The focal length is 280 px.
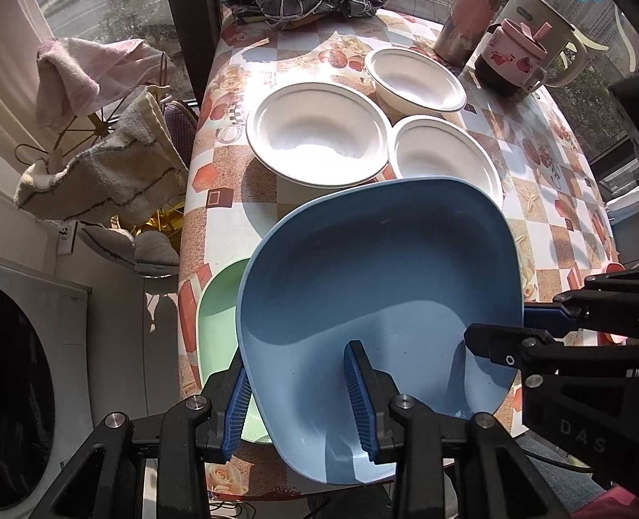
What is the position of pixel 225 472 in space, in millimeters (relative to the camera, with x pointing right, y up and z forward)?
(-75, -176, 172)

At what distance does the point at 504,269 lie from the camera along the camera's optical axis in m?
0.125

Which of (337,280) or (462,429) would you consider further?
(337,280)

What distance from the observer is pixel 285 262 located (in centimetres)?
11.5

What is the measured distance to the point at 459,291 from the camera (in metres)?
0.138

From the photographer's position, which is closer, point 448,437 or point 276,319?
point 448,437

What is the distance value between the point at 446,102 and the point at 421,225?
0.881 feet

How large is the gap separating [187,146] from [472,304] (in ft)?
2.183

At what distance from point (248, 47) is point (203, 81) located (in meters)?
0.321

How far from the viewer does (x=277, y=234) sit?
0.103 metres

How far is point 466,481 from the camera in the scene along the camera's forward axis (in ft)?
0.166

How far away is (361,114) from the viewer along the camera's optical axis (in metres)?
0.249

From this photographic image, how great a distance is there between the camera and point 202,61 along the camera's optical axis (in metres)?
0.470

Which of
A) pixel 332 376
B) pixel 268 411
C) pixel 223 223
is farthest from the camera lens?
pixel 223 223

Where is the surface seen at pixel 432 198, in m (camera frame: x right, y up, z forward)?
(0.053, 0.029, 0.122)

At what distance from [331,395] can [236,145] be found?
0.235 metres

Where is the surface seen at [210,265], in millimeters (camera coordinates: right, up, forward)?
(-89, -4, 217)

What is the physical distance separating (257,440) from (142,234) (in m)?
0.509

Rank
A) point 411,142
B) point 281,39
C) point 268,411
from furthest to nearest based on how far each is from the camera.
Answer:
point 281,39, point 411,142, point 268,411

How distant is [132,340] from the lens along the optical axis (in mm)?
647

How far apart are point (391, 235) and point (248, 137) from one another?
15.1 centimetres

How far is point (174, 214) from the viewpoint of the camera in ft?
2.167

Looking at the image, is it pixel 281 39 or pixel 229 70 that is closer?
pixel 229 70
